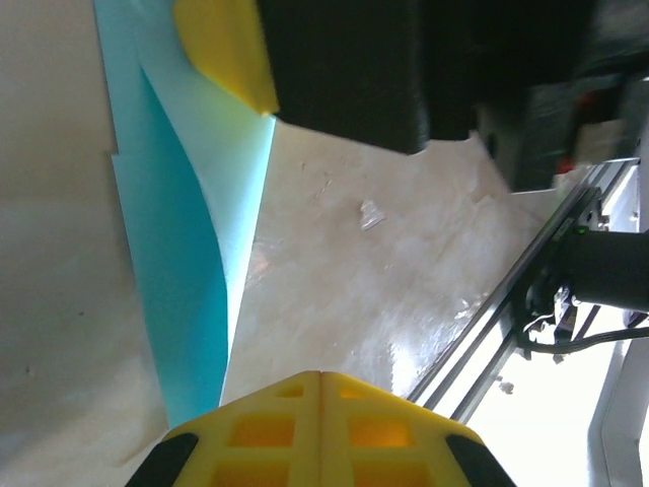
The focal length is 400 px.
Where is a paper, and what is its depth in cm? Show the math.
Location: (190, 161)
Opposite edges: (124, 214), (260, 198)
Apparent span = √((260 - 124)² + (214 - 198)²) = 137 px
Actual span ≈ 4.3 cm
Depth = focal length · actual span / apparent span = 400 · 4.3 / 137 = 12.6 cm
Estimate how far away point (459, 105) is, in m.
0.093
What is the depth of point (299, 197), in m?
0.146
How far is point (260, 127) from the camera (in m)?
0.130
